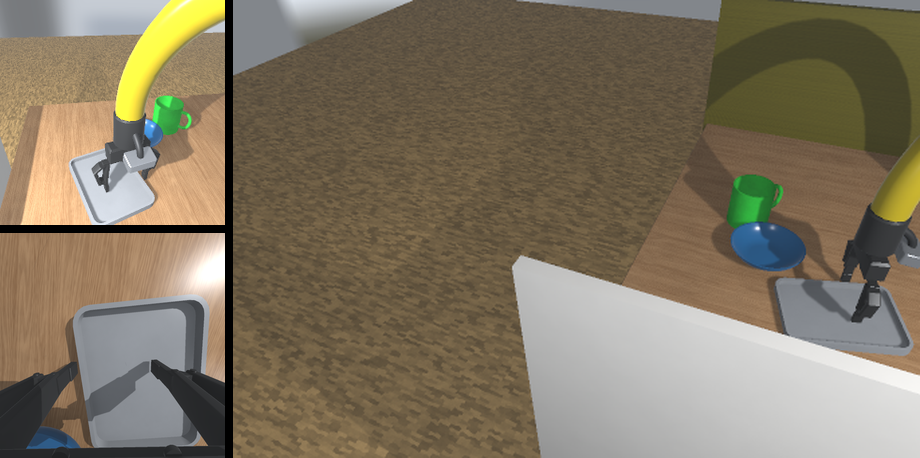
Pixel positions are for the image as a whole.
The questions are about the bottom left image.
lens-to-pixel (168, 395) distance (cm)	14
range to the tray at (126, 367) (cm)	13
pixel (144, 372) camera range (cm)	13
